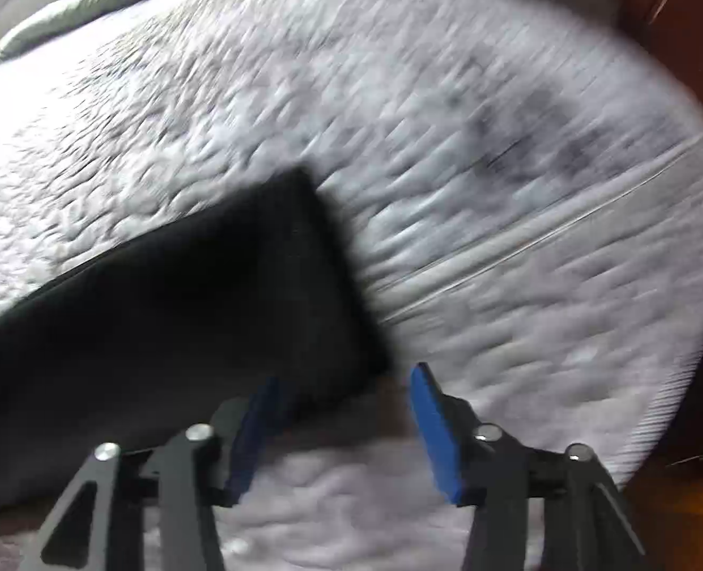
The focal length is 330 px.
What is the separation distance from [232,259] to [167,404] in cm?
8.6

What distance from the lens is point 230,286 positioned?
165mm

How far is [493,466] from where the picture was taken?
0.065 metres

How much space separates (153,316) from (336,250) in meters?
0.109

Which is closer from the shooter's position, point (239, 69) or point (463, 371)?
point (463, 371)

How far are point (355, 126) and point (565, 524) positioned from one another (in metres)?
0.248

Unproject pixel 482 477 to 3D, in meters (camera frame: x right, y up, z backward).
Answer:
(0.031, -0.044, -0.062)

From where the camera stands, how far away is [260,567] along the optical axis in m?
0.123

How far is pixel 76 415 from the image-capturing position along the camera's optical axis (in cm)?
13.5

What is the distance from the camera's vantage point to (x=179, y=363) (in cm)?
15.1

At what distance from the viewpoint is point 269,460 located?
0.488ft

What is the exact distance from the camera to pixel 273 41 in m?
0.285

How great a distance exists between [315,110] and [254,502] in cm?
26.8

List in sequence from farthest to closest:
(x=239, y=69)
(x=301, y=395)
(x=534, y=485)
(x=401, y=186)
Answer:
(x=239, y=69), (x=401, y=186), (x=301, y=395), (x=534, y=485)

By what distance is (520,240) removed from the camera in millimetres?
181

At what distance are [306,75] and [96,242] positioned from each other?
0.224m

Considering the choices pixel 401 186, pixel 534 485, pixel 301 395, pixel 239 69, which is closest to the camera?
pixel 534 485

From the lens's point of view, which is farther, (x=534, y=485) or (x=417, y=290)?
(x=417, y=290)

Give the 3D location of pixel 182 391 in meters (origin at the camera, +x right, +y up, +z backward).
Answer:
(-0.087, -0.054, -0.147)

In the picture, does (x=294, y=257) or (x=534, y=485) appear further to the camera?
(x=294, y=257)

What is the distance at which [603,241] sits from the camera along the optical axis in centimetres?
16.6

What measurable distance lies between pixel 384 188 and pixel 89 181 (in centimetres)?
25.1

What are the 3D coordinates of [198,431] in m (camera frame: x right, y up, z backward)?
(-0.041, -0.039, -0.075)
